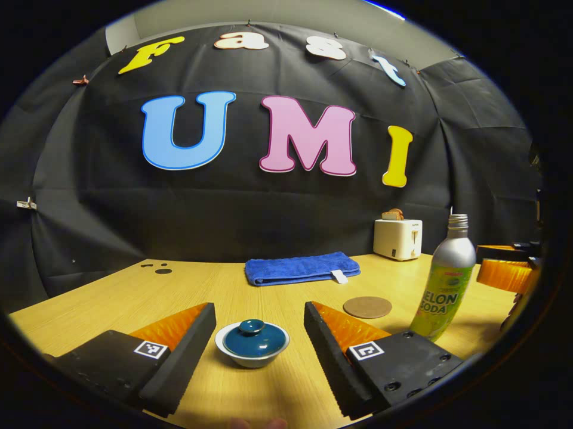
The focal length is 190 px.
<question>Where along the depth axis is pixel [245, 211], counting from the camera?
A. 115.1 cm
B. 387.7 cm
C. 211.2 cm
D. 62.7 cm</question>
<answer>D.</answer>
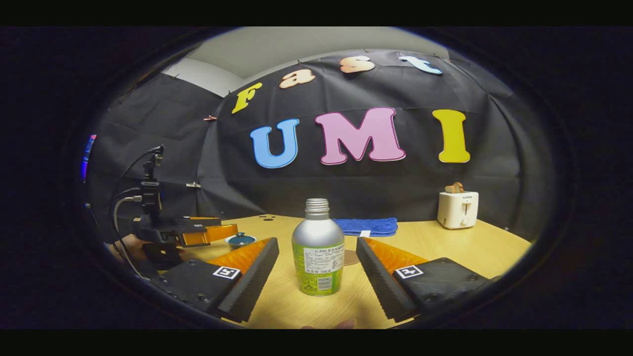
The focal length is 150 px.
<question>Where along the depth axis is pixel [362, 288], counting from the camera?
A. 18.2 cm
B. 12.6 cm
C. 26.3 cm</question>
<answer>A.</answer>
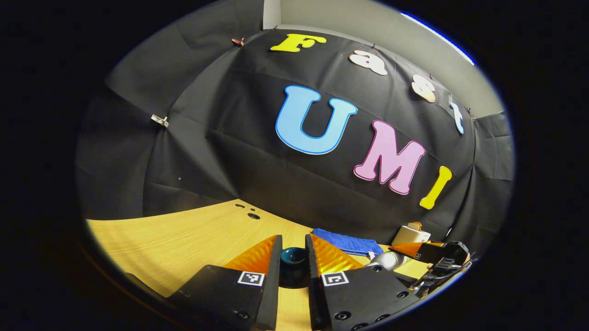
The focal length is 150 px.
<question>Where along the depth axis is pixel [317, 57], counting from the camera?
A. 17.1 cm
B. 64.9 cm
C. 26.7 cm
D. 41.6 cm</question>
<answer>B.</answer>
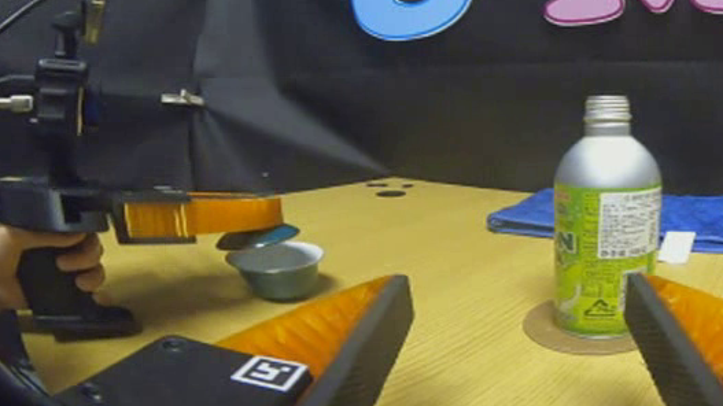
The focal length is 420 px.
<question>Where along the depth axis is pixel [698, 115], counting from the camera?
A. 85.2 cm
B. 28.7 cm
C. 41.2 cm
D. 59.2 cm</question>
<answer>C.</answer>
